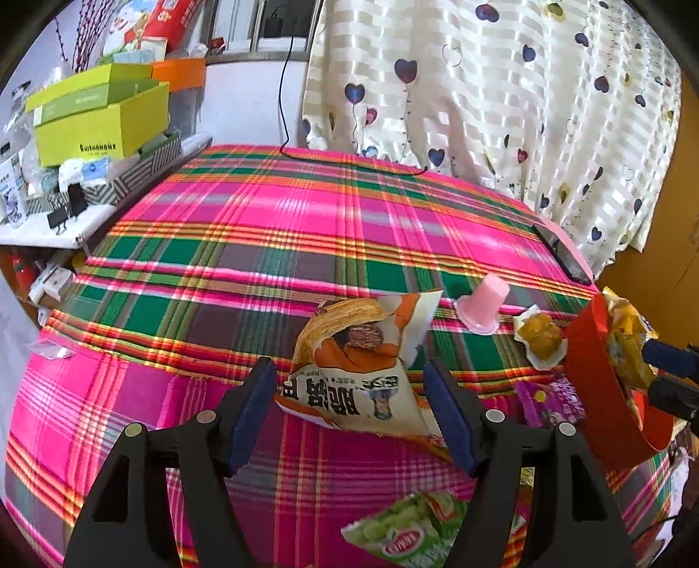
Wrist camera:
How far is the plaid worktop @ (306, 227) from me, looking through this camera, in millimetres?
272
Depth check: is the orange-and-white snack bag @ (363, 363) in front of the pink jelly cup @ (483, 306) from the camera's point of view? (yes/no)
yes
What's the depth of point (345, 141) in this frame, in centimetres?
51.9
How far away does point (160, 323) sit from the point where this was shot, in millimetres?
161
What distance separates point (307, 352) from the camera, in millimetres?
125
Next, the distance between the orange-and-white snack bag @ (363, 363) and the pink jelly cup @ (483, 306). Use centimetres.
14.0
